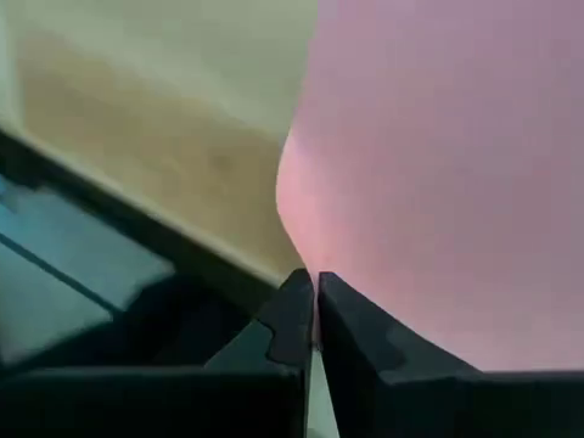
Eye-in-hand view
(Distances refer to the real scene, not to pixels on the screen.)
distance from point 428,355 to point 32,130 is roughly 6.4 inches
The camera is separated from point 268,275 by 5.4 inches.
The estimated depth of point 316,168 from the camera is 4.4 inches.
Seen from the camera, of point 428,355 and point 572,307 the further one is point 572,307.
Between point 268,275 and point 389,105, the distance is 2.7 inches.
